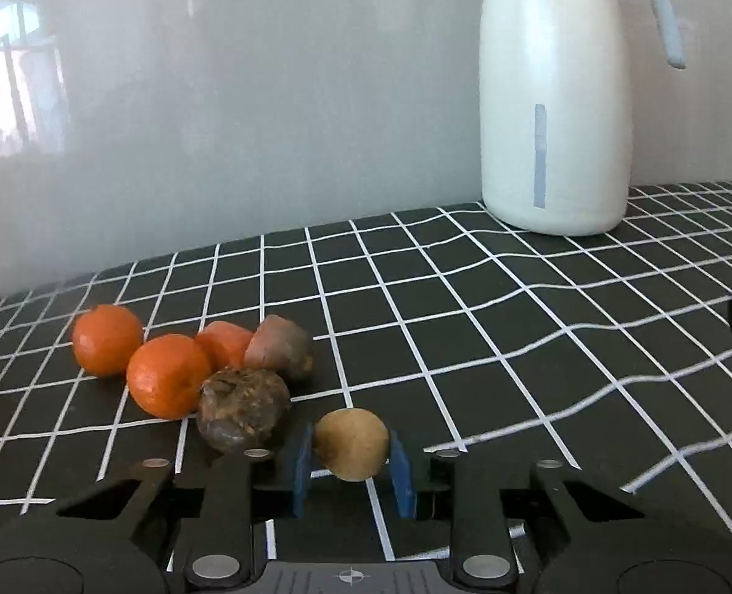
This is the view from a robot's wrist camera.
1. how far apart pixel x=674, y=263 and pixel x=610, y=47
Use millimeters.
164 mm
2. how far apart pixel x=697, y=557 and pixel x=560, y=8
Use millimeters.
322 mm
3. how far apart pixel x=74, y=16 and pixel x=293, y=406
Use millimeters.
398 mm
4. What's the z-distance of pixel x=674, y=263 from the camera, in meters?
0.283 m
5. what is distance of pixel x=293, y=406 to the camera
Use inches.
8.1 in
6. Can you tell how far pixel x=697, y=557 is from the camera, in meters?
0.050 m
